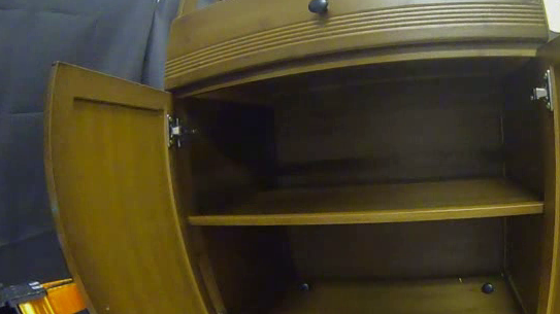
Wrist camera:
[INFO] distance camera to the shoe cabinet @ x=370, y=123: 716 mm.
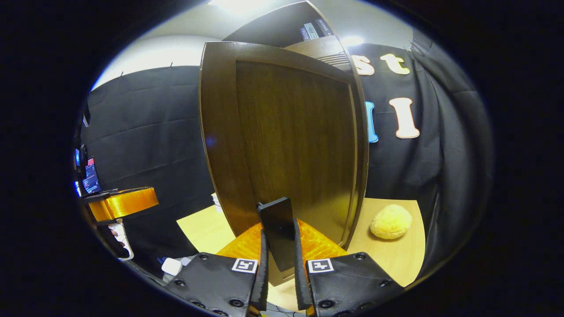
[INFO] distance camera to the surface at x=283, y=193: 176 mm.
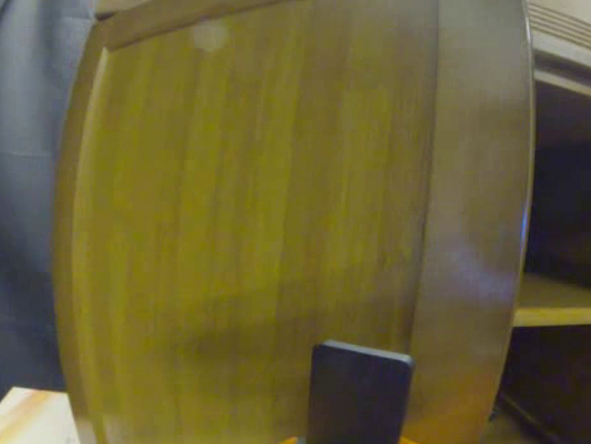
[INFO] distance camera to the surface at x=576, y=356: 451 mm.
